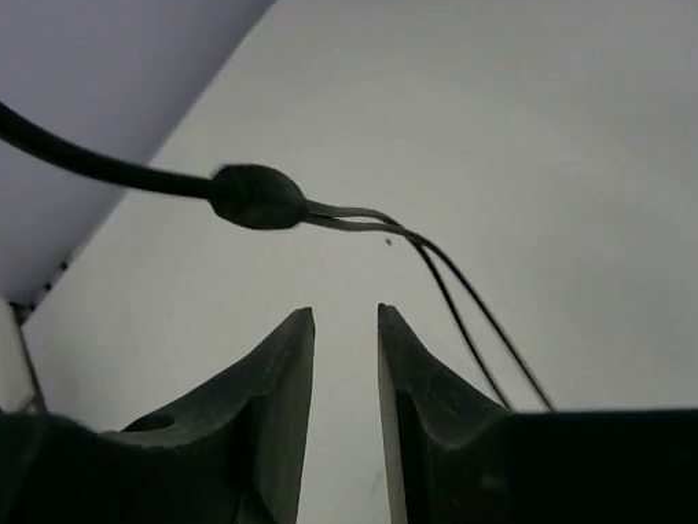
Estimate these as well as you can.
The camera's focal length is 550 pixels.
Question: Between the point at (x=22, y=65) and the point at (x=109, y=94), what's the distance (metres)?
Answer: about 0.084 metres

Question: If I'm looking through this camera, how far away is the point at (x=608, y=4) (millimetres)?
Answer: about 336 millimetres

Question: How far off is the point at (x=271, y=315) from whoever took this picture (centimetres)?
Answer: about 38.3 centimetres

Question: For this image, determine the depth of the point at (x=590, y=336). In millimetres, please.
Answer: about 257 millimetres

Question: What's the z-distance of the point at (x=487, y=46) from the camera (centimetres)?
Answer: about 37.9 centimetres

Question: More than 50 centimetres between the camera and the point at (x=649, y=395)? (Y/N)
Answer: N

